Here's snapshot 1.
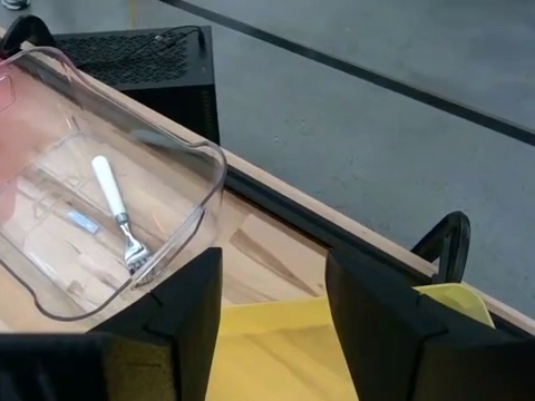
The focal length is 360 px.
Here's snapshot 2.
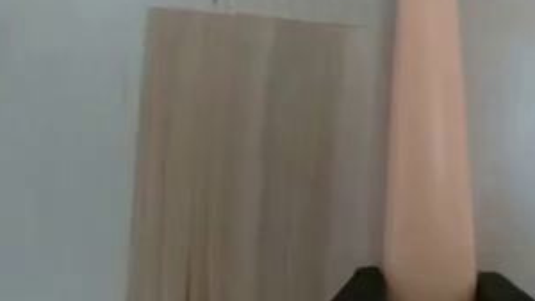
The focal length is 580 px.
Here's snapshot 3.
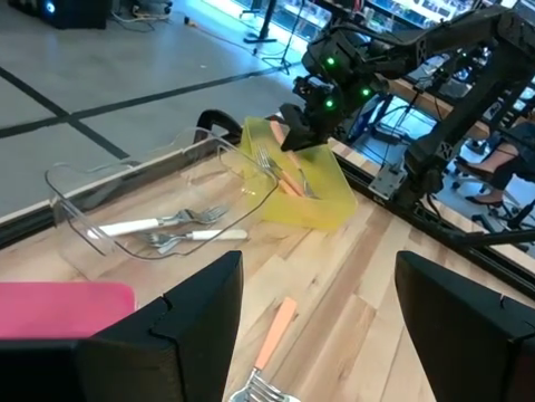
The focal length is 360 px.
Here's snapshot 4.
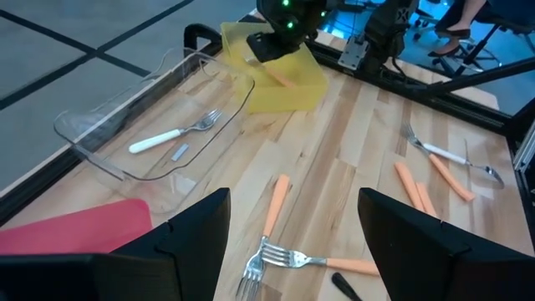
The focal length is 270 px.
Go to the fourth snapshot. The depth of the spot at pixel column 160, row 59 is 2.0 m.
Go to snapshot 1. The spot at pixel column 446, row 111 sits 1.6 m from the camera.
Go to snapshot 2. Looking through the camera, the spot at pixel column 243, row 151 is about 0.1 m away.
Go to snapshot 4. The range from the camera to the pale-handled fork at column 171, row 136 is 0.5 m.
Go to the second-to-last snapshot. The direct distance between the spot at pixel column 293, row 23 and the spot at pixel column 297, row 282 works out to 4.8 m.
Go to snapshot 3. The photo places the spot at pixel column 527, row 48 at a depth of 0.6 m.
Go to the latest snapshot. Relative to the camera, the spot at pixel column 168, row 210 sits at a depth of 0.4 m.
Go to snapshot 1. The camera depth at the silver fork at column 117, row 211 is 0.4 m.
